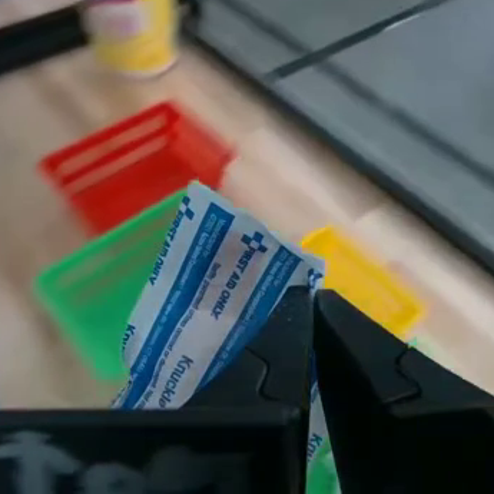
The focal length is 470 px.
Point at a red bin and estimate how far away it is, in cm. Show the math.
Pixel: (115, 172)
Edges: (68, 201), (211, 135)
Size in the image = sqrt((211 - 68)^2 + (201 - 135)^2) = 157 px
True size ≈ 15.9 cm
Depth = focal length * true size / size in the image = 470 * 15.9 / 157 = 47.6 cm
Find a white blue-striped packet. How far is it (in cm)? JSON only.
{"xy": [226, 269], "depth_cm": 12.0}
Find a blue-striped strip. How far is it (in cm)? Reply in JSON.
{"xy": [216, 221], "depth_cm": 12.2}
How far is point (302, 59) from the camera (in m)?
2.217
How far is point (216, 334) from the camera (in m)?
0.121
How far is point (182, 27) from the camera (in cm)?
67.3
